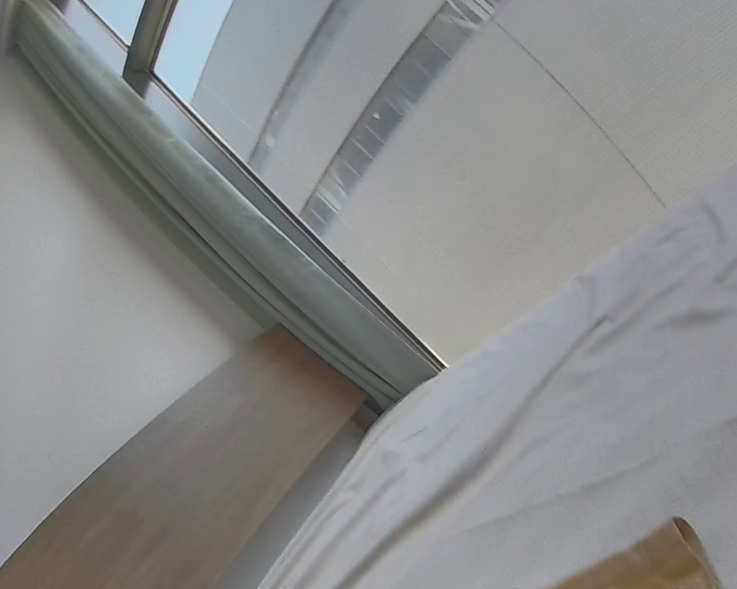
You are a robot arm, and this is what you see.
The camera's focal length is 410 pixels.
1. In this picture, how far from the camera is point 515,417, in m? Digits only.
0.454
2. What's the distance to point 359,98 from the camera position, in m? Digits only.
1.173
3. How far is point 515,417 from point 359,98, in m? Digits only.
1.022
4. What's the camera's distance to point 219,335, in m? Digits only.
1.371
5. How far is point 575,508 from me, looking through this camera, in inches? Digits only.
9.3
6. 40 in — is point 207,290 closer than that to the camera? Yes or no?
no
